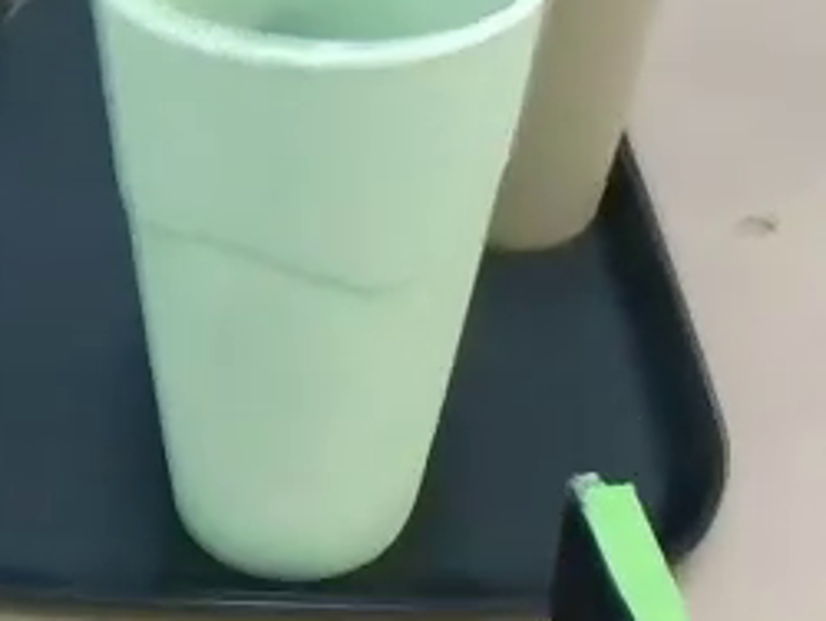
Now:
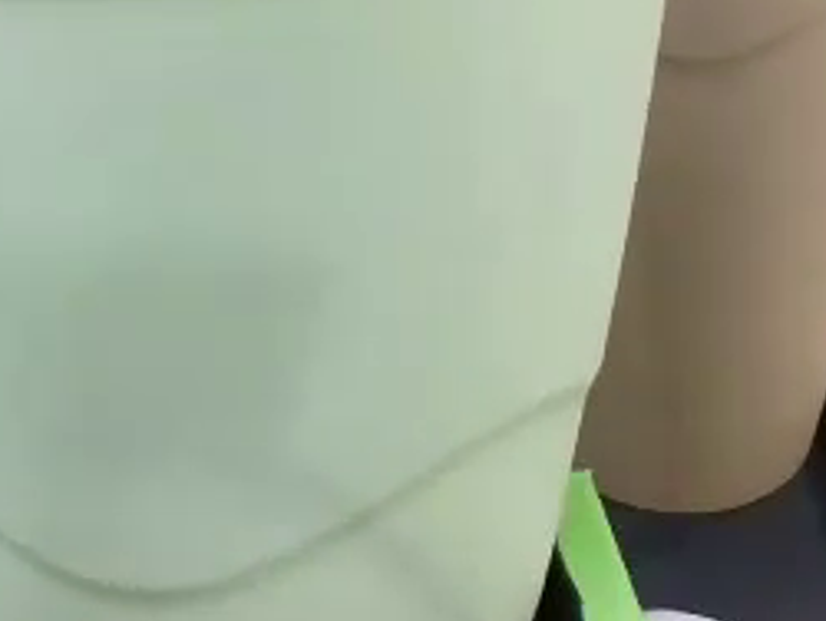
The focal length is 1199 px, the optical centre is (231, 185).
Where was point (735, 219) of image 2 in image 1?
[559, 71]
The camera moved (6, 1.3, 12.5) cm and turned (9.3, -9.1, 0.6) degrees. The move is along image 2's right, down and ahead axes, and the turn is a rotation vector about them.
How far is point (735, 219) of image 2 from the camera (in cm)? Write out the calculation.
In image 1: (559, 71)
Lens distortion: too large to triangulate
Depth ≈ 19.3 cm
